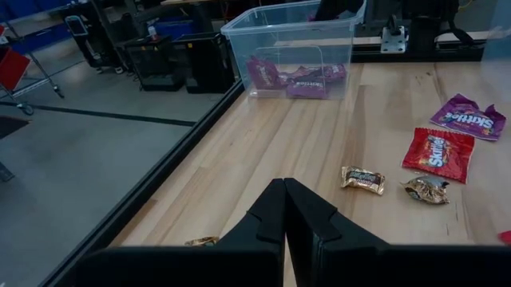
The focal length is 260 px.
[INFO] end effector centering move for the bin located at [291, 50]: right by 5.1 cm, up by 5.8 cm
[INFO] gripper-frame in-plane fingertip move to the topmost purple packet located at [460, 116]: right by 29.8 cm, down by 3.6 cm
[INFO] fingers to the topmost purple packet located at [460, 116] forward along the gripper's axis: 28.5 cm
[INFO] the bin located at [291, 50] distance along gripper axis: 40.4 cm
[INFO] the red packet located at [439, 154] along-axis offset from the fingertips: 21.1 cm
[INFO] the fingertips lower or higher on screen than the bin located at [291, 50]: lower
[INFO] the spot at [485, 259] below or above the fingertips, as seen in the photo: below
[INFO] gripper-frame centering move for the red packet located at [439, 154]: right by 22.4 cm, down by 6.8 cm
